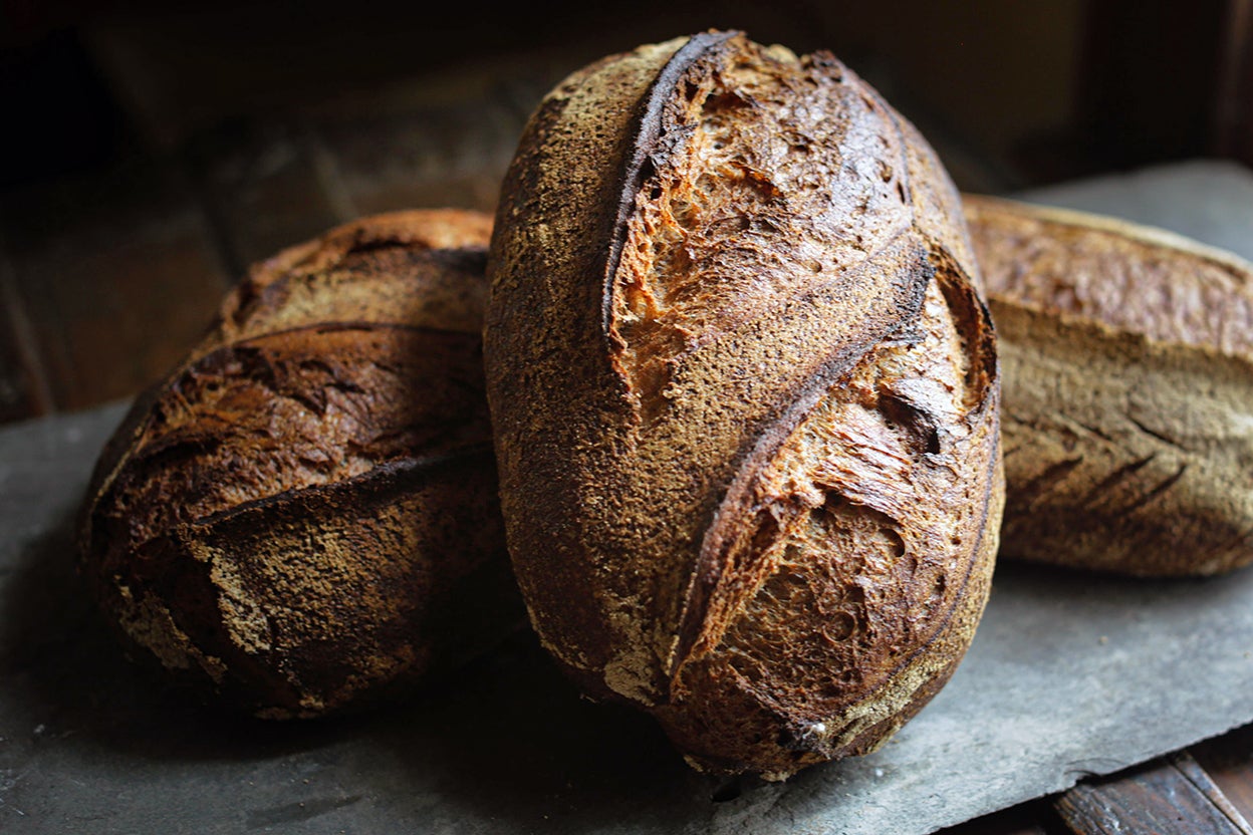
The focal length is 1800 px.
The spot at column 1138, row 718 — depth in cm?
Maybe 64.1 cm.
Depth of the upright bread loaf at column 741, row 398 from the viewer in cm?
Looks like 55.4 cm.
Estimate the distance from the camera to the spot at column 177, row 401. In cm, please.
The spot at column 177, row 401 sits about 64.1 cm away.
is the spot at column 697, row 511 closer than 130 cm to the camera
yes
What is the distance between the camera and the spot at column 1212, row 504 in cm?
Approximately 68.3 cm.
